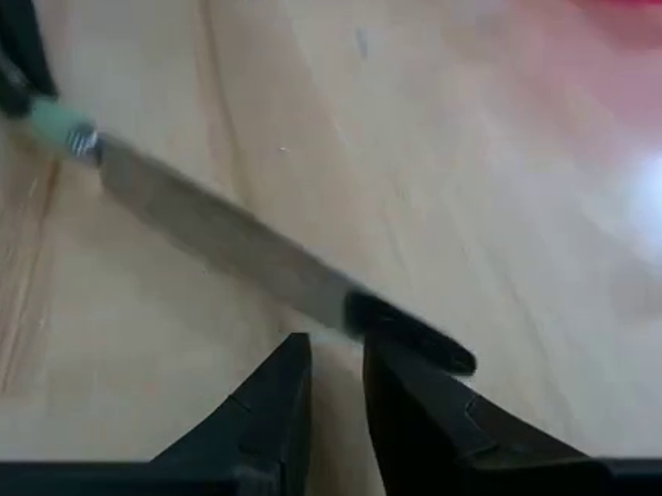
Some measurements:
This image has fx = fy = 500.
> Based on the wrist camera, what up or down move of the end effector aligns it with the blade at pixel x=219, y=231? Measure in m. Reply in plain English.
In the eye-in-hand camera, the up/down gap between the gripper's aim and the blade at pixel x=219, y=231 is 0.019 m up.
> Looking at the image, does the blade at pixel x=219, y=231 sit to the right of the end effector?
no
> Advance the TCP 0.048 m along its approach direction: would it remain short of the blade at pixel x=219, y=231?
no
